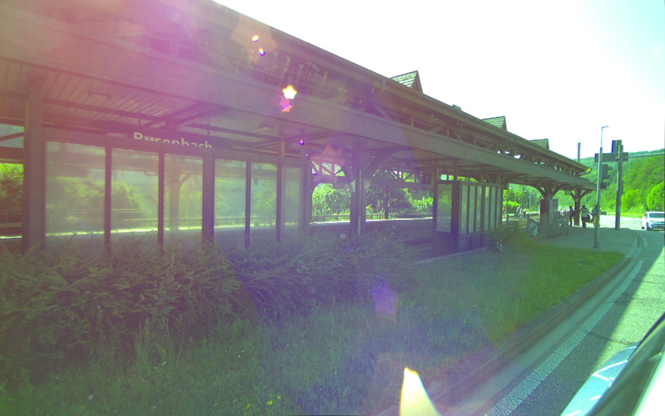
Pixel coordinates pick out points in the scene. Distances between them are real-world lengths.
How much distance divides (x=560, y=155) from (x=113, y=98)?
2524 cm

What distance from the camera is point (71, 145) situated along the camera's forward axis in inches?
150

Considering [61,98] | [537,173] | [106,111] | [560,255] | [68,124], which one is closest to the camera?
[61,98]

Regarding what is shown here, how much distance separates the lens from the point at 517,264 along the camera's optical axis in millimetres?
7973

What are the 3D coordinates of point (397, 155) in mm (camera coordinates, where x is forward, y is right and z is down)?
(10182, 2053, -1392)

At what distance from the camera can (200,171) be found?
4.80m

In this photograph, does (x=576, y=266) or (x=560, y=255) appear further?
(x=560, y=255)

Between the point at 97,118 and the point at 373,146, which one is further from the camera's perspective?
the point at 373,146

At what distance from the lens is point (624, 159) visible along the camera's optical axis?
25262 mm

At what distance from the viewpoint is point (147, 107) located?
506 cm

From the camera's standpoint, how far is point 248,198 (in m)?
5.32

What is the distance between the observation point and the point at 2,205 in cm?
1594

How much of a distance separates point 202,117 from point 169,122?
1.76 feet

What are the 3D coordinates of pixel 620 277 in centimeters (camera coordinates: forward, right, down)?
(741, 630, 152)

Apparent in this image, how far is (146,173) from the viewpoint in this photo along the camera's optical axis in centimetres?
433

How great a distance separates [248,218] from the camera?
17.5 feet

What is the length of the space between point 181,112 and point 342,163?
429 cm

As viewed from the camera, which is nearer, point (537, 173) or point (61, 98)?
point (61, 98)

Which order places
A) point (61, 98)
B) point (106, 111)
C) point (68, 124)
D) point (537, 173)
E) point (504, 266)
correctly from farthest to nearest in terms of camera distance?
point (537, 173) > point (504, 266) > point (68, 124) > point (106, 111) > point (61, 98)

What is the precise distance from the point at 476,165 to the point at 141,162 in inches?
435

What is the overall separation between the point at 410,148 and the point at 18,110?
7540 millimetres

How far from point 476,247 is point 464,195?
1874mm

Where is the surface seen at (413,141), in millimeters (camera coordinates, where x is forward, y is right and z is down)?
(7657, 1909, -1346)
